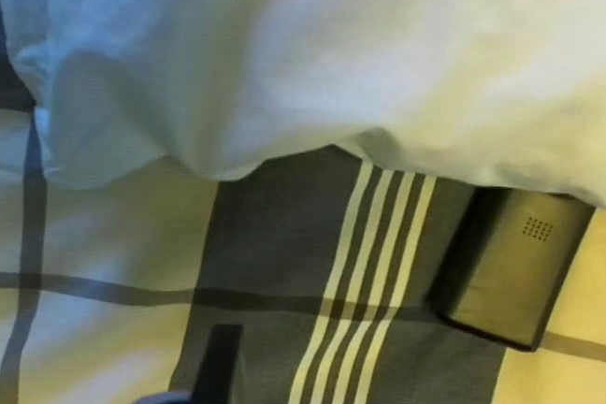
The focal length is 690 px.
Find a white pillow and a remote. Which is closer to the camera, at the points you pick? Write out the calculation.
White pillow: pixel (440, 65), depth ≈ 21.4 cm
Remote: pixel (515, 271), depth ≈ 30.4 cm
Compare the depths: 21.4 < 30.4
Closer to the camera: white pillow
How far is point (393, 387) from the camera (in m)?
0.33
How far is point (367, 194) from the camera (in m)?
0.30
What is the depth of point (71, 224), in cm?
30.4
